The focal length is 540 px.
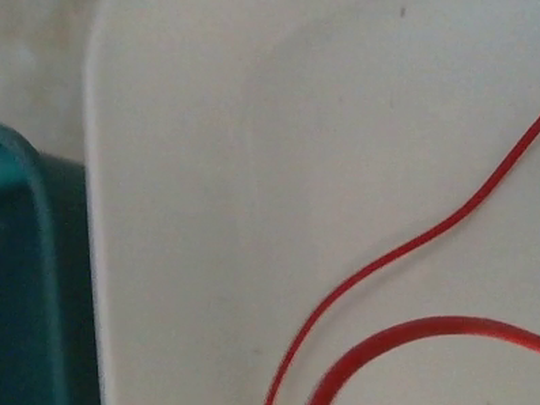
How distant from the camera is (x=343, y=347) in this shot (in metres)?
0.18

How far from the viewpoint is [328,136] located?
0.645 feet

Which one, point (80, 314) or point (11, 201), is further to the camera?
point (11, 201)

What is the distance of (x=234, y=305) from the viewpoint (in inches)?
7.87

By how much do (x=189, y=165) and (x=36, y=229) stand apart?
0.423ft

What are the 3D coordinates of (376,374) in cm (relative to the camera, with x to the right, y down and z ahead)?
(3.6, 5.9, 17.6)

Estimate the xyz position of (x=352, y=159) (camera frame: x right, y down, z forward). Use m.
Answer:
(0.030, -0.015, 0.190)

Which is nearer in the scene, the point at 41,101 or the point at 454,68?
the point at 454,68

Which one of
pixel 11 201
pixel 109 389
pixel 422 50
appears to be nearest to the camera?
pixel 109 389

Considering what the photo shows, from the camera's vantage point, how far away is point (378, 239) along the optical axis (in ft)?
0.59

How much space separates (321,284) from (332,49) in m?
0.09

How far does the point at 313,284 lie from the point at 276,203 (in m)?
0.03

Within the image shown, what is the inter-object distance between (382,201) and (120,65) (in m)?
0.10

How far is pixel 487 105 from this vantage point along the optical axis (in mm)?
167

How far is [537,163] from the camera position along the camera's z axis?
0.16 meters

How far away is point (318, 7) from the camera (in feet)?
0.64

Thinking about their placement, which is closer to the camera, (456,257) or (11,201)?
(456,257)

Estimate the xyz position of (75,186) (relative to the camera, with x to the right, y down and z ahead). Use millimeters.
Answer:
(-68, -5, 194)

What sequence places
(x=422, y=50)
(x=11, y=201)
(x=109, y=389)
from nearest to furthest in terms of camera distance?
(x=109, y=389)
(x=422, y=50)
(x=11, y=201)

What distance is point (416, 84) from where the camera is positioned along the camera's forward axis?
7.12 inches

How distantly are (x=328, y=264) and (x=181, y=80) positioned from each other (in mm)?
82

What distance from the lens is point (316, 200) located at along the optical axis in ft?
0.64

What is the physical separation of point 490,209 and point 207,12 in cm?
11.2
